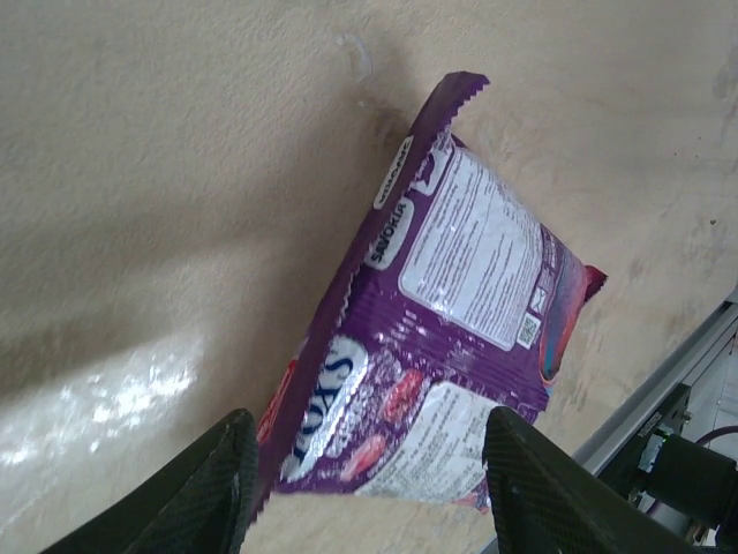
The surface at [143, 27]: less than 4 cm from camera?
no

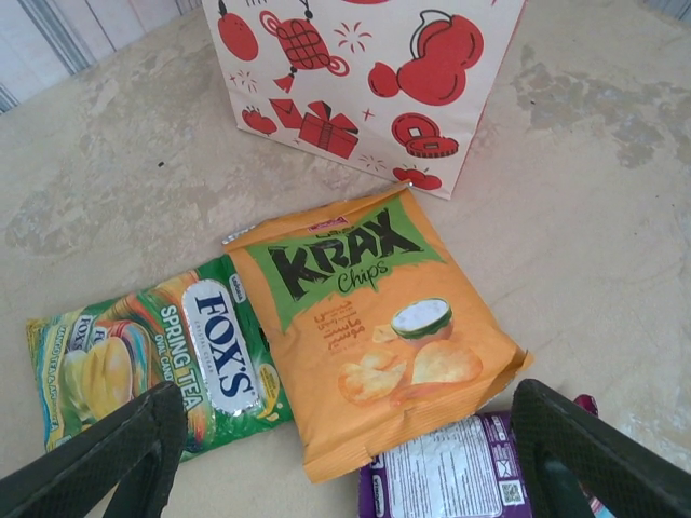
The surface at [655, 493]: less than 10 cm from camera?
yes

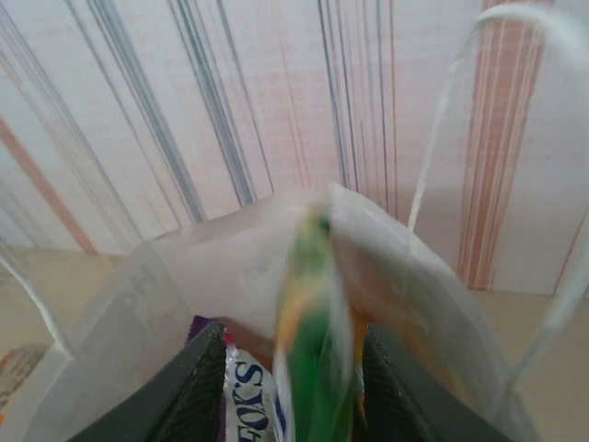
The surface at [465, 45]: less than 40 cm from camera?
yes

